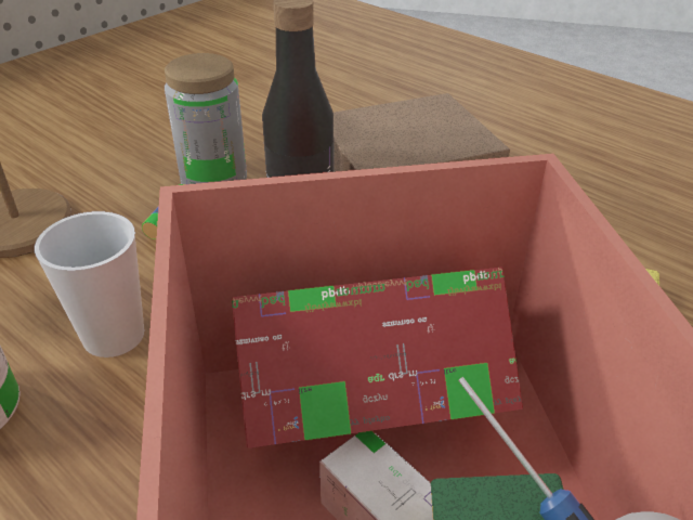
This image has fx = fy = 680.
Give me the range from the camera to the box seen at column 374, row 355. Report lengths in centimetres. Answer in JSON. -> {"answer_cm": 41.4}
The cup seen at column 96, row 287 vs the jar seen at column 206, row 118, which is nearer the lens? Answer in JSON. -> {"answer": "cup"}
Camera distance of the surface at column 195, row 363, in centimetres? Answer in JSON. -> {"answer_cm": 45.3}
